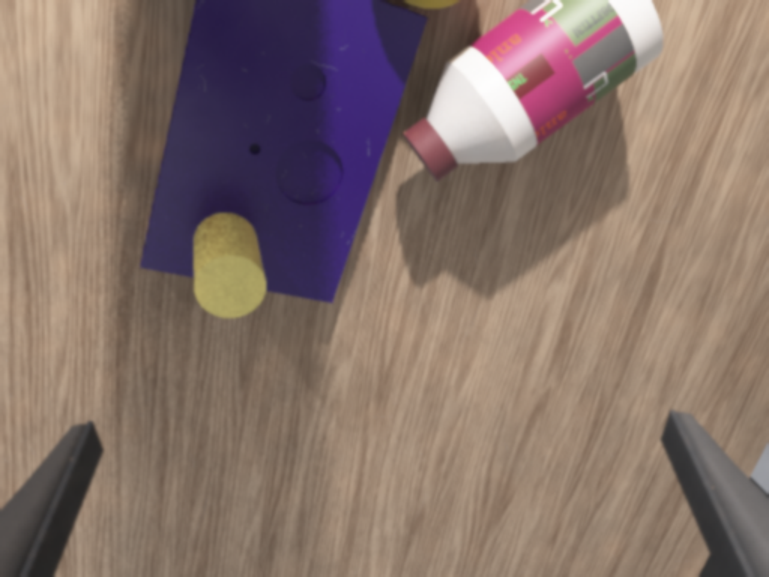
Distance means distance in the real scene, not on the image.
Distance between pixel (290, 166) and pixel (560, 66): 13.9 cm
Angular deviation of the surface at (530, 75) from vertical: 66°
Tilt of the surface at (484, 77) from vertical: 42°
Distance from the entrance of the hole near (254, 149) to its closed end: 0.6 cm
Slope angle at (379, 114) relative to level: 0°
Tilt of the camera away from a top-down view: 31°
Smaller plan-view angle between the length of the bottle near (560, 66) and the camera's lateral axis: 34°
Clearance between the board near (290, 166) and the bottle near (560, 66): 0.7 cm
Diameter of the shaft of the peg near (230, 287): 3.2 cm
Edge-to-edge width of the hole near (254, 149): 0.6 cm
